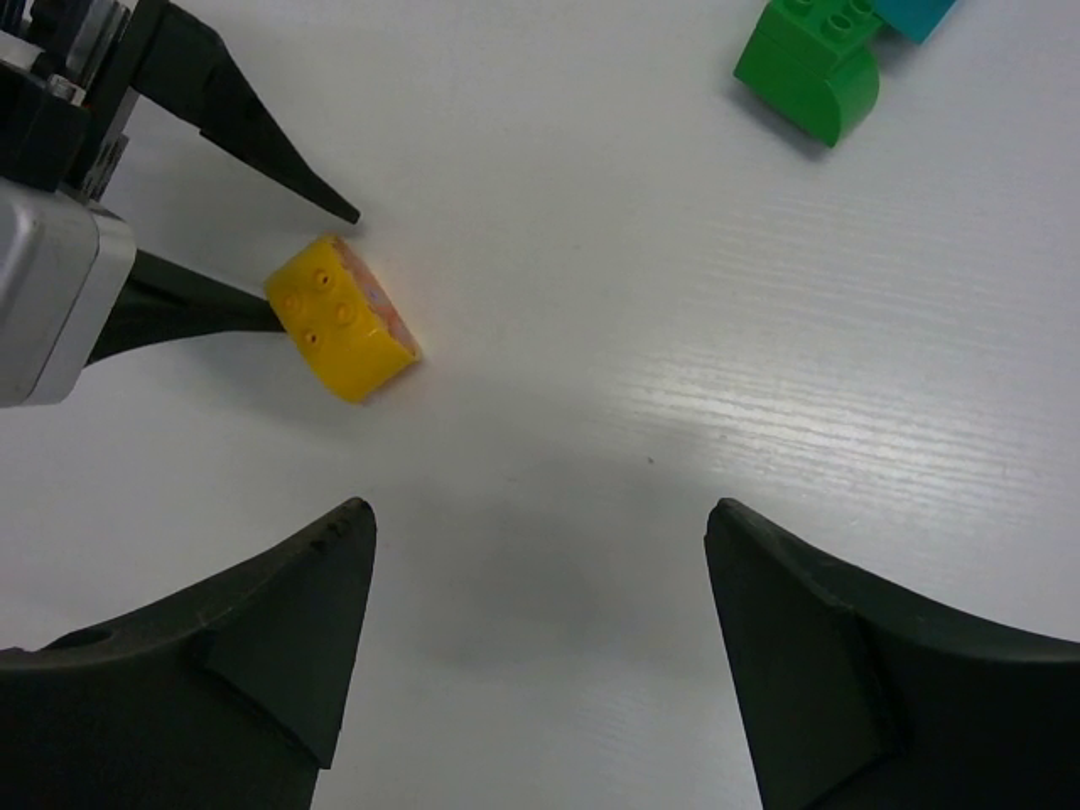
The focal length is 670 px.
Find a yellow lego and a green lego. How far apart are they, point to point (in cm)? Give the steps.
Yellow lego: pixel (343, 321), depth ≈ 24.7 cm
Green lego: pixel (810, 66), depth ≈ 22.5 cm
Offset across the image ≈ 18.6 cm
Depth offset = 24.7 - 22.5 = 2.2 cm
Distance = √(offset across the image² + depth offset²) = √(18.6² + 2.2²) = 18.7 cm
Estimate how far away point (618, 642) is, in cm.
25.7
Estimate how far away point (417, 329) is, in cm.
27.7
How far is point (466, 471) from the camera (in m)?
0.27
